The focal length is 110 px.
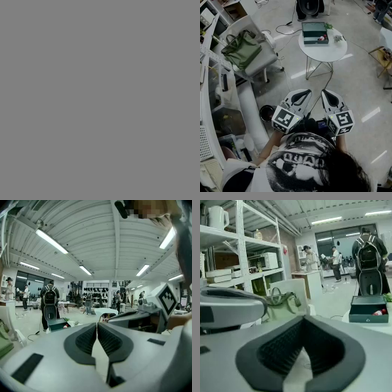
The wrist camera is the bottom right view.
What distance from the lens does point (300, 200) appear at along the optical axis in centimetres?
222.9

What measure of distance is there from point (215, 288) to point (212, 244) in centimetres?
120.8

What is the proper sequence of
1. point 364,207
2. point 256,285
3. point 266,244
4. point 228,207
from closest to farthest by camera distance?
point 228,207
point 266,244
point 256,285
point 364,207

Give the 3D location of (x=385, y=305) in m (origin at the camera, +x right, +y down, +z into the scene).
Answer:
(0.571, 0.097, 0.589)

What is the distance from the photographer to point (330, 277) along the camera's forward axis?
4.72 m

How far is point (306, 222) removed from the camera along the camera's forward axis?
3760mm

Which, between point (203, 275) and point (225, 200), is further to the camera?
point (225, 200)

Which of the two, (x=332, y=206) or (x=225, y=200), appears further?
(x=332, y=206)

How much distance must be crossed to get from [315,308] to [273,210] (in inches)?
102.33

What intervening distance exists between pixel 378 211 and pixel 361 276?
369.0cm

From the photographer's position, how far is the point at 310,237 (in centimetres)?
428.5

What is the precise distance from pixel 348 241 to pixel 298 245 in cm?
229.1

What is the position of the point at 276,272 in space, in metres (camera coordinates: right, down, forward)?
(-0.312, -0.362, 1.619)

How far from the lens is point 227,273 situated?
75.5cm

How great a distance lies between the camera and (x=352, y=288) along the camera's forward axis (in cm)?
300.6

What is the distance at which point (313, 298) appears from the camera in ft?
9.84

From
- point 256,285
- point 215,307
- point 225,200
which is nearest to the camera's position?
point 215,307

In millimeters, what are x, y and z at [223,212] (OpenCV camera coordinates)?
(-715, -716, 687)

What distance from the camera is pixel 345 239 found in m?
3.88

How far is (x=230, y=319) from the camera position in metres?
0.12

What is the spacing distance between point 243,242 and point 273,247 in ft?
3.14

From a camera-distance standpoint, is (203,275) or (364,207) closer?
(203,275)

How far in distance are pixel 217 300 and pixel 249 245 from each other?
152.9cm
